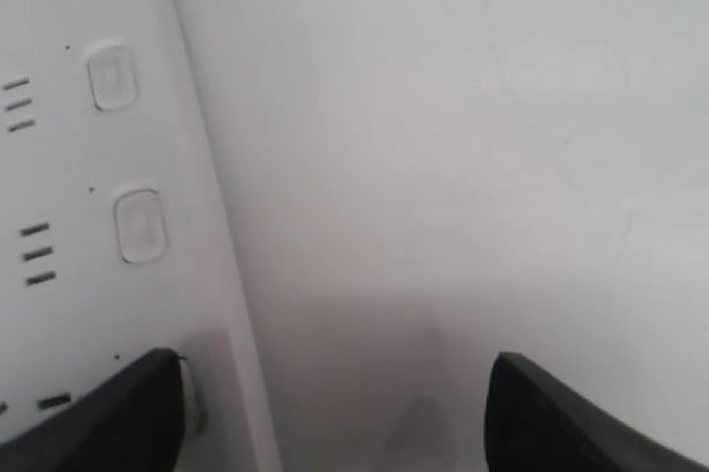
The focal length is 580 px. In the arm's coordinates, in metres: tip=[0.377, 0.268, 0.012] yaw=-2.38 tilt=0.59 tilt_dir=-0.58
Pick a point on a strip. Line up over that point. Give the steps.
Strip: at (69, 178)
Going straight down, the gripper lands at: (347, 417)
Error right in the picture ≈ -0.066 m
Error up in the picture ≈ 0.056 m
Picture right, in the arm's axes = (cos(yaw), sin(yaw)) = (cos(-2.38), sin(-2.38)) = (-0.724, -0.690)
Picture up, in the arm's axes = (-sin(yaw), cos(yaw)) = (0.690, -0.724)
Move = error right × picture right + error up × picture up = -0.066 × (-0.724, -0.690) + 0.056 × (0.690, -0.724) = (0.086, 0.005) m
Target = tip + move = (0.377, 0.268) + (0.086, 0.005) = (0.463, 0.273) m
Length of the move = √(0.086² + 0.005²) = 0.086 m
Lined up to begin with (within 0.02 m)? 0.086 ≥ 0.02, so no
